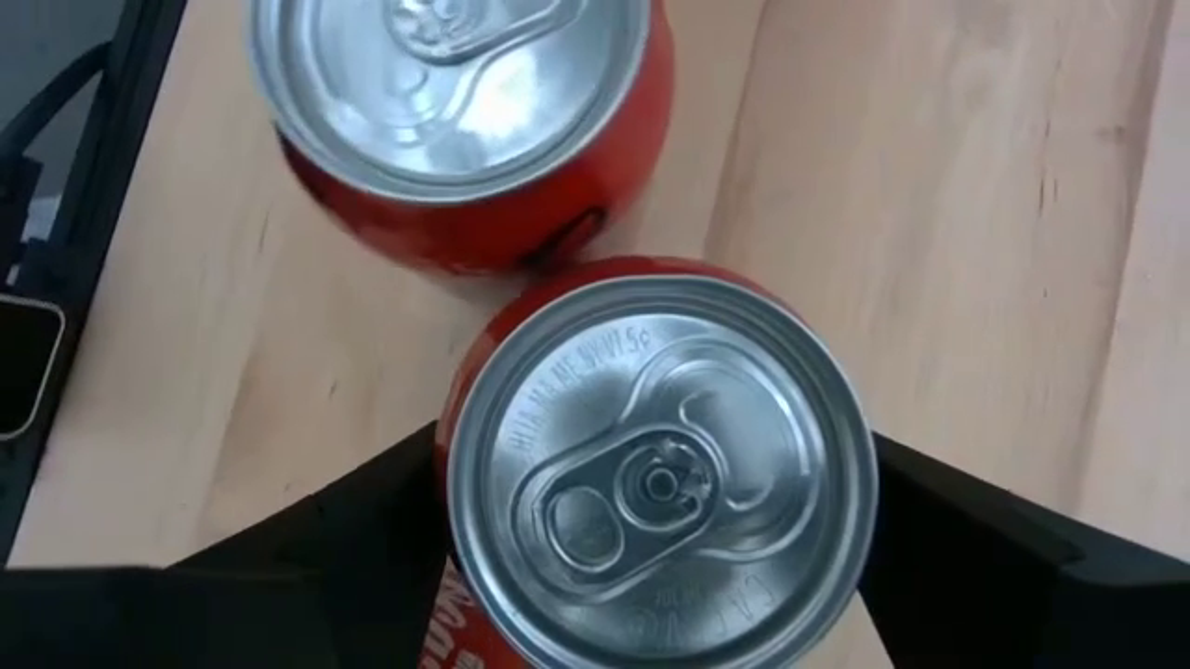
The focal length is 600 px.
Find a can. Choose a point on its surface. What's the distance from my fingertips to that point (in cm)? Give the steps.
Where the fingertips would meet: at (647, 441), depth ≈ 10.9 cm
Can: at (473, 110), depth ≈ 8.0 cm
Forward = object depth − fingertip depth = 8.0 − 10.9 = -2.9 cm
Right of the fingertips ≈ -2.6 cm
Down from the fingertips ≈ -4.9 cm
Distance = √(forward² + right² + down²) = √((-2.9)² + (-2.6)² + (-4.9)²) = 6.3 cm
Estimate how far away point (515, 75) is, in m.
0.080
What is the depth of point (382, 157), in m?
0.079
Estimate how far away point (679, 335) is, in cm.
7.6
